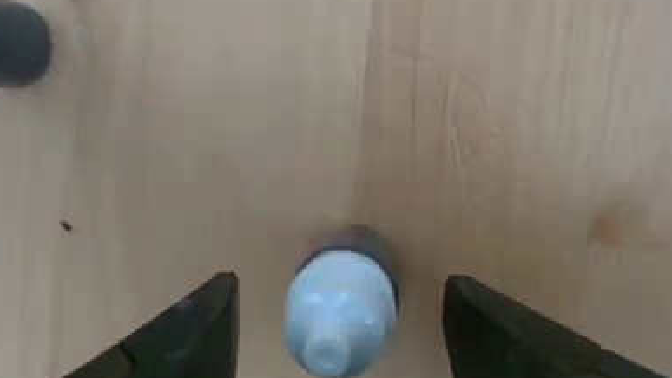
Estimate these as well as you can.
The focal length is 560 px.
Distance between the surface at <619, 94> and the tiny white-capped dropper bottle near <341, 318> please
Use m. 0.072 meters
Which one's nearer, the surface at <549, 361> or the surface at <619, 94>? the surface at <549, 361>
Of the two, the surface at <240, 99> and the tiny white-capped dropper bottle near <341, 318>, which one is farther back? the surface at <240, 99>
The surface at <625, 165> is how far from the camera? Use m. 0.113 meters
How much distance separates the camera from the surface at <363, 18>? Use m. 0.115 meters
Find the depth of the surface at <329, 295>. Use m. 0.079 meters
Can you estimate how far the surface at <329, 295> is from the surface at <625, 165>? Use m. 0.069 meters
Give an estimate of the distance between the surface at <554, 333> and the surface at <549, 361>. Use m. 0.006 meters
